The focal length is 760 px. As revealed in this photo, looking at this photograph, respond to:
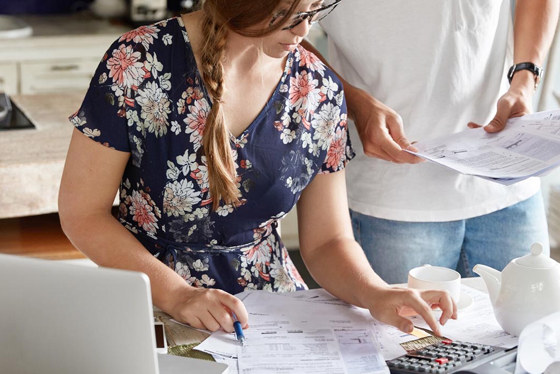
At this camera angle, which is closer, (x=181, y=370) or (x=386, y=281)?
(x=181, y=370)

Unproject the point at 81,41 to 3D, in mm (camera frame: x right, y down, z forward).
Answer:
(-933, -680, 3540)

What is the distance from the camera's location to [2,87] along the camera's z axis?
348cm

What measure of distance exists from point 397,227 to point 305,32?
55 centimetres

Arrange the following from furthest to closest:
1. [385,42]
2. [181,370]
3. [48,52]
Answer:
[48,52]
[385,42]
[181,370]

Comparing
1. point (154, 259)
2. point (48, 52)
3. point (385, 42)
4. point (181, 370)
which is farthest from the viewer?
point (48, 52)

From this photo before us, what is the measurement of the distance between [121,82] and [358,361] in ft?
1.99

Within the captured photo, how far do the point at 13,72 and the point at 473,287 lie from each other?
273 centimetres

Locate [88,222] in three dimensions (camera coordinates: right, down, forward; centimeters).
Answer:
(-33, 6, 130)

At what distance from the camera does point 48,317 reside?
82 cm

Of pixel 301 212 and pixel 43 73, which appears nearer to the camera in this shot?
pixel 301 212

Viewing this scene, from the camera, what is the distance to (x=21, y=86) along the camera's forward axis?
11.6 feet

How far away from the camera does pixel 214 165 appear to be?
51.7 inches

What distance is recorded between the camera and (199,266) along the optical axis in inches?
55.5

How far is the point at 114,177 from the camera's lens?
4.29 feet

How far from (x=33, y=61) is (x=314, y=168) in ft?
8.11

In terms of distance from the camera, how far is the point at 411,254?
1.59m

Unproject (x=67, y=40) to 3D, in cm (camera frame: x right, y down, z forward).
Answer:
(-99, -68, 351)

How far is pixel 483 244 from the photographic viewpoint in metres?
1.61

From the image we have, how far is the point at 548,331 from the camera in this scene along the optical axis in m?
1.01

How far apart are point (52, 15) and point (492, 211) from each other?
3.18m

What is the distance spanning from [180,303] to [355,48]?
68 centimetres

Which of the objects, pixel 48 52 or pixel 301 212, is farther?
pixel 48 52
